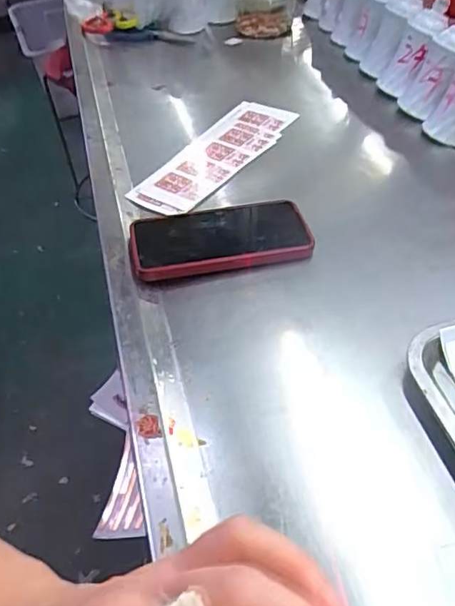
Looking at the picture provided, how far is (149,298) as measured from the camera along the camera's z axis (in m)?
0.50

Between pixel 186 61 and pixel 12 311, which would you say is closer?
pixel 186 61

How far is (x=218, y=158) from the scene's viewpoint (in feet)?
2.23

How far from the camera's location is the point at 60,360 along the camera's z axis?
1438 mm

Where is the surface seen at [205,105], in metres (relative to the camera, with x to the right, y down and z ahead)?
(-0.041, -0.364, 1.039)

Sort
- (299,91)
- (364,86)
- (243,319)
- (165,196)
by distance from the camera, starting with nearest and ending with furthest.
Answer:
1. (243,319)
2. (165,196)
3. (364,86)
4. (299,91)

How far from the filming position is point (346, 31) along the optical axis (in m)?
0.95

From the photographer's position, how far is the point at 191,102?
1019 mm

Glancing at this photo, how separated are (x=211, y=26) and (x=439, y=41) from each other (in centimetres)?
44.5

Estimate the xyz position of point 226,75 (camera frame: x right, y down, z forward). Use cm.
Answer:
(-0.3, -40.1, 99.1)

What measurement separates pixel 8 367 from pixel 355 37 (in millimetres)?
1053

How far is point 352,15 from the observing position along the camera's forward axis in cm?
93.3

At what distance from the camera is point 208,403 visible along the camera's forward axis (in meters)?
0.42

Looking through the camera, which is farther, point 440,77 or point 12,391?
point 12,391

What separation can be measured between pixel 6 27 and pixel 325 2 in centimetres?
186.3

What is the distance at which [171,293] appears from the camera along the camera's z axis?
0.51 meters

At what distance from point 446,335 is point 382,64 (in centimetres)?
55.8

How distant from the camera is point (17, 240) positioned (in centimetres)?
168.4

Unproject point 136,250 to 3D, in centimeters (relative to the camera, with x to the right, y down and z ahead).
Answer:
(-8.5, -4.9, 52.0)

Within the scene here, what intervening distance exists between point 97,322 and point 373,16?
0.93 m

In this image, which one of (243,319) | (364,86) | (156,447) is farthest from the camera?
(364,86)

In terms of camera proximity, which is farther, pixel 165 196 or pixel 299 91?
pixel 299 91

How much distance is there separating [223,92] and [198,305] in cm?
64.9
